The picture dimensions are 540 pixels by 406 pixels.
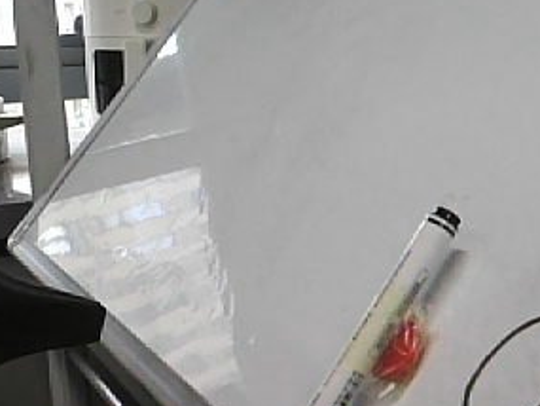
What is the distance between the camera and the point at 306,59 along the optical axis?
66.9 cm

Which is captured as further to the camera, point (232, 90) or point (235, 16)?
point (235, 16)

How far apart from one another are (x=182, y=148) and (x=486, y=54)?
1.039 ft

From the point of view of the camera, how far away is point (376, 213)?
489 millimetres

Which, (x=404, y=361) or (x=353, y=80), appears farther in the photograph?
(x=353, y=80)

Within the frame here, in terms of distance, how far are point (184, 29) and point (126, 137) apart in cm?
12.8

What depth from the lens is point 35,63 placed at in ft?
3.120

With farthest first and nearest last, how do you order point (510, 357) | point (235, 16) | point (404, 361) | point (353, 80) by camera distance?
point (235, 16) → point (353, 80) → point (404, 361) → point (510, 357)

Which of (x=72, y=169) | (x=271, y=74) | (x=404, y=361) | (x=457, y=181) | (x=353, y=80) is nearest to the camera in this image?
(x=404, y=361)

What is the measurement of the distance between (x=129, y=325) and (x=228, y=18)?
0.321 m

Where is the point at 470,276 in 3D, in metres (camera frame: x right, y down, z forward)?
(0.089, 0.032, 0.403)

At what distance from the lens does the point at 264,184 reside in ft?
2.009

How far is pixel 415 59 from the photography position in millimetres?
551

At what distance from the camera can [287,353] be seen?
477 mm

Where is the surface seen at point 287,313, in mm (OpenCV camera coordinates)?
(9, 60, 499)

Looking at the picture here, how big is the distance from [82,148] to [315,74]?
0.368 m

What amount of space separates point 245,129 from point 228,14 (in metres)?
0.202

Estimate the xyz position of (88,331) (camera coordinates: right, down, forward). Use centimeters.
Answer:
(-10.1, 7.2, 52.4)

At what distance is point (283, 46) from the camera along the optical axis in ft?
2.344

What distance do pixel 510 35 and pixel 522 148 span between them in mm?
88

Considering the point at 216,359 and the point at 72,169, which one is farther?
the point at 72,169

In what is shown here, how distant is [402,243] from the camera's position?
45.6 cm

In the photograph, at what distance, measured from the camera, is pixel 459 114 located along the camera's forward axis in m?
0.483
